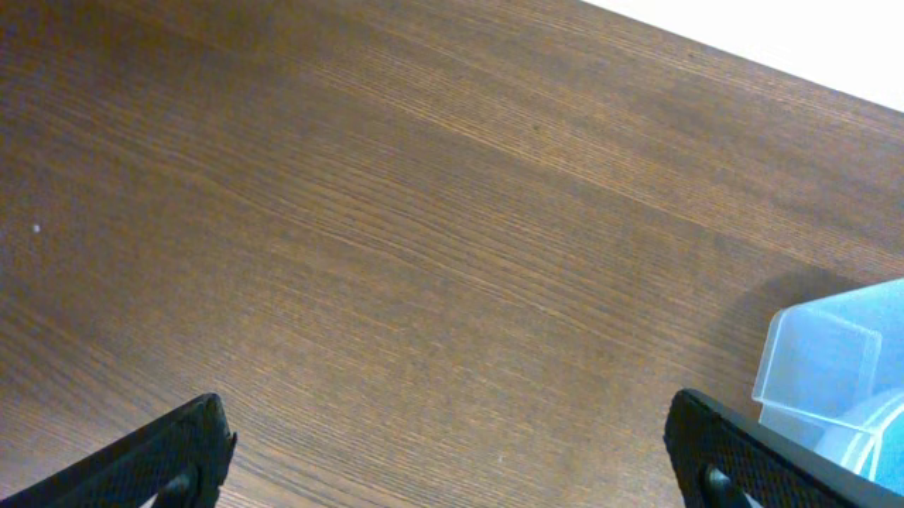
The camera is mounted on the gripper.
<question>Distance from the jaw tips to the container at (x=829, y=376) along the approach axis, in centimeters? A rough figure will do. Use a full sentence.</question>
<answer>The along-axis distance from the fingertips to the container at (x=829, y=376) works out to 17 centimeters.</answer>
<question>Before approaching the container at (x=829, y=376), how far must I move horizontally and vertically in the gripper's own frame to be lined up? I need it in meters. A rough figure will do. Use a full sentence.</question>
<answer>To line the gripper up with the container at (x=829, y=376) in its own frame, it should move 0.25 meters right and 0.14 meters down.</answer>
